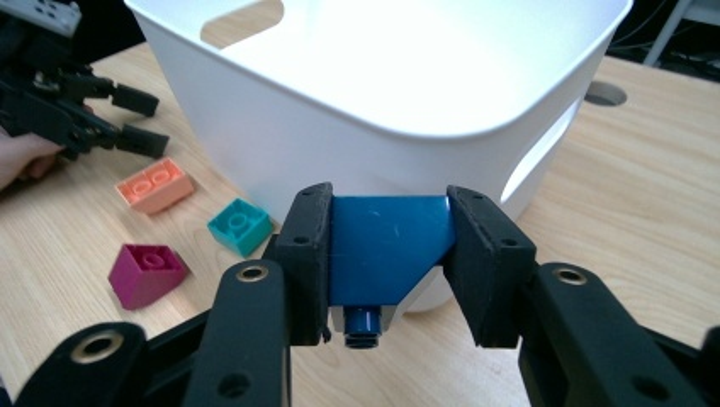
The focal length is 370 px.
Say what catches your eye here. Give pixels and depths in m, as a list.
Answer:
- blue brick (388,246): 0.095 m

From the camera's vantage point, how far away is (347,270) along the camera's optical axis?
9.2 centimetres

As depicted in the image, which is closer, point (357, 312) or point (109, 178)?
point (357, 312)

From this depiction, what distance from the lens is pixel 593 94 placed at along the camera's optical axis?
1.320 feet

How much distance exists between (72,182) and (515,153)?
0.375 metres

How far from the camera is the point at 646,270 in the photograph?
24.4cm

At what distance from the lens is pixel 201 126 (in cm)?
26.2

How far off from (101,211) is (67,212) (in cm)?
3.0

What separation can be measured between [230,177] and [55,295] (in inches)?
5.66

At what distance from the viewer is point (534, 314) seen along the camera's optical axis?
2.79 inches

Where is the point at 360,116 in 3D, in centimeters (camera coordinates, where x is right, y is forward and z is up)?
(0.0, 12.5, 2.9)

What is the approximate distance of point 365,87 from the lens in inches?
14.58

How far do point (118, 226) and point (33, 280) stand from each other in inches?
2.50

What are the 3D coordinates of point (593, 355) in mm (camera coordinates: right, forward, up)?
(33, 52, -22)

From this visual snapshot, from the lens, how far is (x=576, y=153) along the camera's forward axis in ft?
1.063

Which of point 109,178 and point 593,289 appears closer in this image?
point 593,289

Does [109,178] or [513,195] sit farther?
[109,178]

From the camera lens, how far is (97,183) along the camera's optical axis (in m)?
0.330
